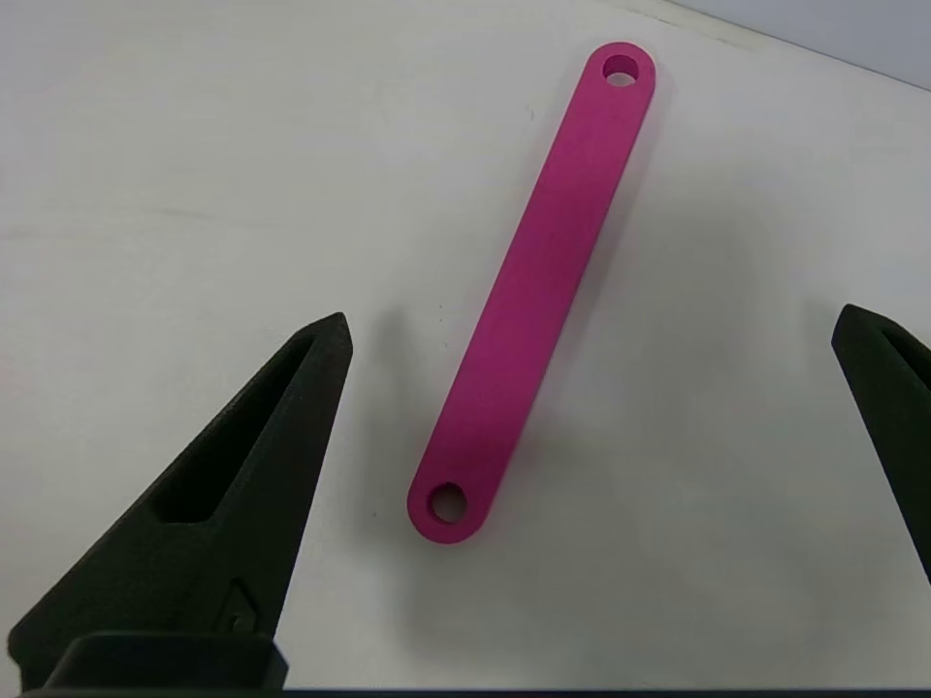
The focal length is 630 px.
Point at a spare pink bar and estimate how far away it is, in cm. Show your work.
Position in the image: (531, 291)
Opposite edges: (432, 541), (635, 45)
Span in pixels = sqrt((635 - 432)^2 + (541 - 45)^2) = 536 px
Real span ≈ 13.2 cm
Depth = focal length * real span / span in pixels = 630 * 13.2 / 536 = 15.5 cm
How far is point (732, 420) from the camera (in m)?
0.149
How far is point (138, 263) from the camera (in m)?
0.159
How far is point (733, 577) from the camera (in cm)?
14.1
